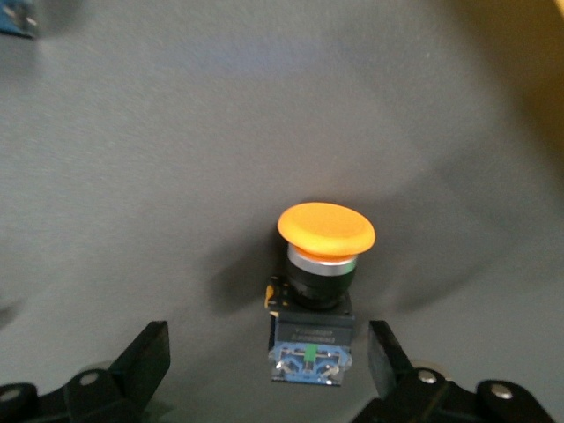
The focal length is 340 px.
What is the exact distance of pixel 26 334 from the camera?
6.98 inches

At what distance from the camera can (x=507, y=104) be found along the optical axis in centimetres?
14.2

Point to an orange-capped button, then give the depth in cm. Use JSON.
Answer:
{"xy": [322, 281], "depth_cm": 13.4}

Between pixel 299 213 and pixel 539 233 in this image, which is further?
pixel 539 233

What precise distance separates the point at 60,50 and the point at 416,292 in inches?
7.54

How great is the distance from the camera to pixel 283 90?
14.0 centimetres

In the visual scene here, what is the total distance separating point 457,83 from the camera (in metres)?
0.14

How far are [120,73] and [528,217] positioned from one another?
0.19 metres

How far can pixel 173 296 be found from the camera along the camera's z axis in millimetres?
172

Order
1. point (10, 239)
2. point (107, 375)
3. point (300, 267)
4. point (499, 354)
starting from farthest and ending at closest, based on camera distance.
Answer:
point (499, 354), point (10, 239), point (300, 267), point (107, 375)

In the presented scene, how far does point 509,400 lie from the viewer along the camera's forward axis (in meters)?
0.09

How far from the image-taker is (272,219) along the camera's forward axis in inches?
6.26

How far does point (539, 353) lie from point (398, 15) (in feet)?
0.63

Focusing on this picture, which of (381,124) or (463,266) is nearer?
(381,124)

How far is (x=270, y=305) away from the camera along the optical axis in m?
0.14

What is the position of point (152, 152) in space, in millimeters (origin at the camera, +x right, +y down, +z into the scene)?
(-57, -26, 147)

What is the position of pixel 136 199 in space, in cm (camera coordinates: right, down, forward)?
(-6.7, -0.6, 15.4)

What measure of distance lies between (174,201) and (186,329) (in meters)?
0.07
